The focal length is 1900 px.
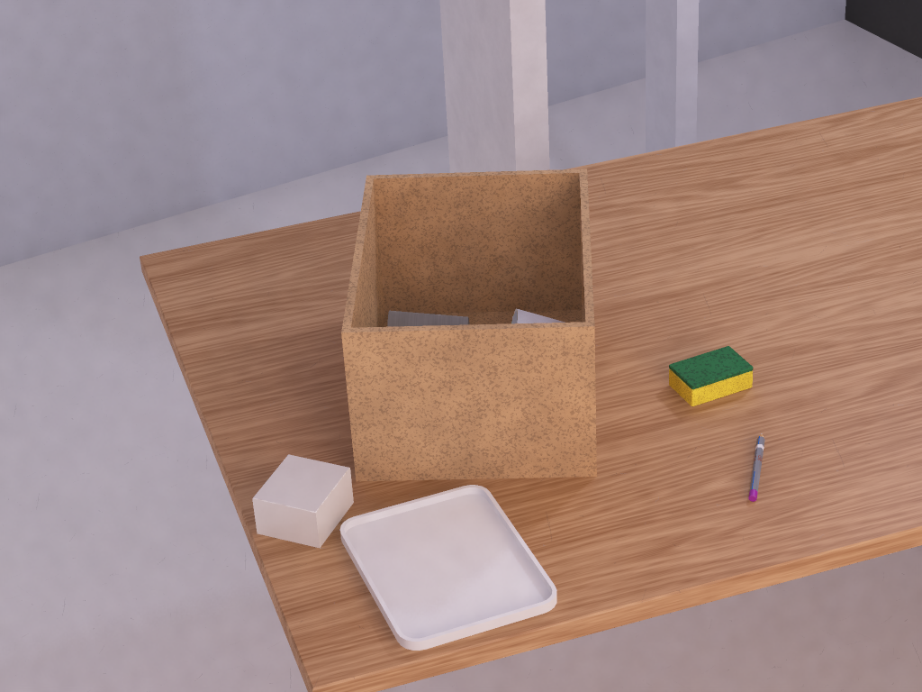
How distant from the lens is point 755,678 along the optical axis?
3.269 metres

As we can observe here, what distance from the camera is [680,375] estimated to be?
97.64 inches

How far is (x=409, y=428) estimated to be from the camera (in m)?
2.329

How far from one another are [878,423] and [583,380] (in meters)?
0.414

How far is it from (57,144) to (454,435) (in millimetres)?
2465

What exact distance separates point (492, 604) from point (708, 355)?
0.537 m

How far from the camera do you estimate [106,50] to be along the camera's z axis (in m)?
4.481

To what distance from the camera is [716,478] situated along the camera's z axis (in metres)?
2.345

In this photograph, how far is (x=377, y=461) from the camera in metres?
2.358

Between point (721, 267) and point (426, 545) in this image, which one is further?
point (721, 267)

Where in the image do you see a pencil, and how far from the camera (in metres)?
(756, 468), 2.341 metres

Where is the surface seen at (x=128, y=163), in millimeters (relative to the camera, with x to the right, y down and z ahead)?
(-812, -445, 4646)

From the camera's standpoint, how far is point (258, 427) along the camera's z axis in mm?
2486

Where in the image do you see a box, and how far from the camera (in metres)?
(303,501), 2.256 metres

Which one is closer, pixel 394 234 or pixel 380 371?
pixel 380 371

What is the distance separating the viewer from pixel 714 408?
247.0cm

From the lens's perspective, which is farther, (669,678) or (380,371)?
(669,678)

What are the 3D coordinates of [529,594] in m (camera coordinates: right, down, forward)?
(0.079, 0.283, 2.173)

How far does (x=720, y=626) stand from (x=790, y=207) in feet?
2.804
